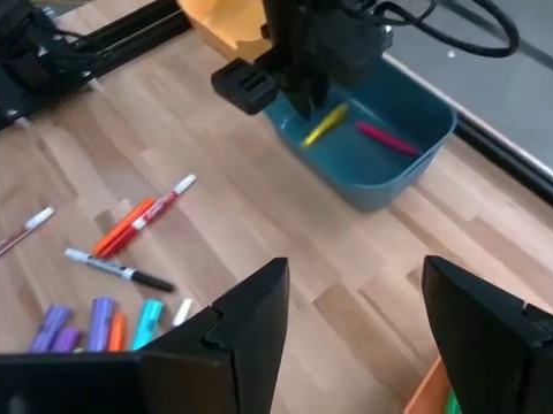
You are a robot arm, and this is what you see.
Q1. Would shoving the blue marker at [152, 305] rightward bring it closer to the middle of the picture?
A1. yes

Q2. If the robot grabbed the yellow marker at [336, 115] when it meant to grab the blue marker at [152, 305], did it err to the left or right?
A2. right

